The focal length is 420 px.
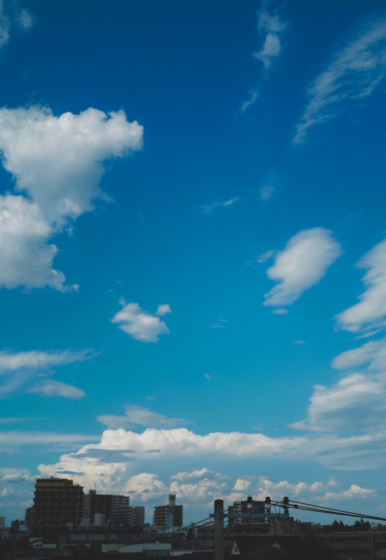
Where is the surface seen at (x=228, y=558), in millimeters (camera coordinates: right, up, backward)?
(4995, -39754, -60062)

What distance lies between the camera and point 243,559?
200ft

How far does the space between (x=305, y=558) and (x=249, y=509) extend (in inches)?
1969

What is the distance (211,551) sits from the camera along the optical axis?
223 feet

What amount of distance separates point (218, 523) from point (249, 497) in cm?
215

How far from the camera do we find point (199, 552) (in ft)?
225

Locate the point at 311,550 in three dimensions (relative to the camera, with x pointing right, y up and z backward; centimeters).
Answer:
(1898, -4323, -6731)

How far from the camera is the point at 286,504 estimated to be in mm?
22891

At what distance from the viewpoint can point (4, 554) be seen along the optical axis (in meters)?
74.2

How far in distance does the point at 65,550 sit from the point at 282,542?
38.9 meters

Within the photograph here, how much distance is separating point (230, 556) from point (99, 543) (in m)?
26.1

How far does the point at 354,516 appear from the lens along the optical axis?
19.6 metres

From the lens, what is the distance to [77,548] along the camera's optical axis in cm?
6975

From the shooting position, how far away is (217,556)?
21094 millimetres

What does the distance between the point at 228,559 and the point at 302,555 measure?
43.5ft

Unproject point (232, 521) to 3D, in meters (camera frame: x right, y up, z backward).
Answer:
(2.33, -14.30, -24.91)

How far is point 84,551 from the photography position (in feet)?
223
